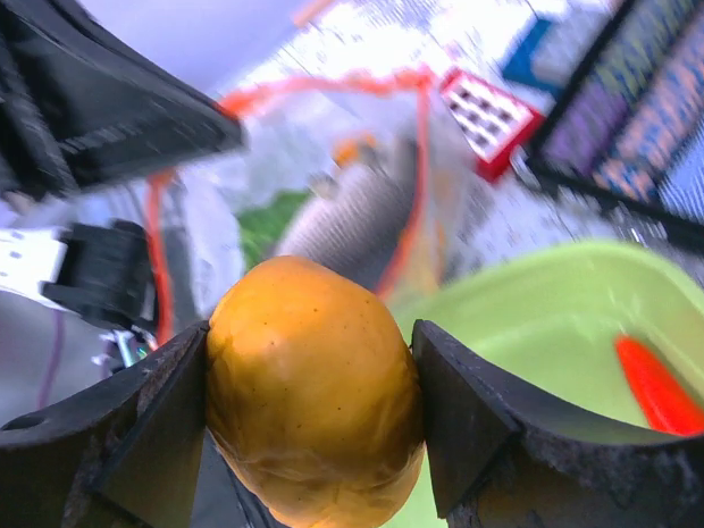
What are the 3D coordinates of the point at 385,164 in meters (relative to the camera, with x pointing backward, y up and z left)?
(-0.320, 0.064, -0.021)

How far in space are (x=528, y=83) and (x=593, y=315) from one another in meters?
0.22

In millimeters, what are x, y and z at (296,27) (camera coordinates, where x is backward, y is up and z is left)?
(-605, 292, 69)

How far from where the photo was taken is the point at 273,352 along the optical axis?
0.373ft

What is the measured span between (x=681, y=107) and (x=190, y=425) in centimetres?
39.8

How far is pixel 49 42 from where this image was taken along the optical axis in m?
0.18

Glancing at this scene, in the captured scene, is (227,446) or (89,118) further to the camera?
(89,118)

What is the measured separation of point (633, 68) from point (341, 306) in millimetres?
377

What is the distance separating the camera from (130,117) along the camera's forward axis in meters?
0.20

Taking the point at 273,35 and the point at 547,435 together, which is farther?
the point at 273,35

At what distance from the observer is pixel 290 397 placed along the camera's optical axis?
111 millimetres

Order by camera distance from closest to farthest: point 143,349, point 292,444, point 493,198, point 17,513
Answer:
point 17,513
point 292,444
point 493,198
point 143,349

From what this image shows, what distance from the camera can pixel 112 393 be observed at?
0.281 feet

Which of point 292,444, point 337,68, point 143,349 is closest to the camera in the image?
point 292,444

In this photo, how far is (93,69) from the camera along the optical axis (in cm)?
18.8

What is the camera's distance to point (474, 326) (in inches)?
15.33

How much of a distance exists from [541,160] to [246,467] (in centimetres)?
35.0

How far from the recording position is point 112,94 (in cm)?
19.6

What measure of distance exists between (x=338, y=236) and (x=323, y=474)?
20.7 centimetres

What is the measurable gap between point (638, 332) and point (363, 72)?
0.37 m

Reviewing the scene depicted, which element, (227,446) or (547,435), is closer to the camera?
(547,435)

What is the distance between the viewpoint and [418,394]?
126 mm

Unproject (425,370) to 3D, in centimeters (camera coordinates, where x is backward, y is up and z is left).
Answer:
(-13.1, -2.8, -1.9)
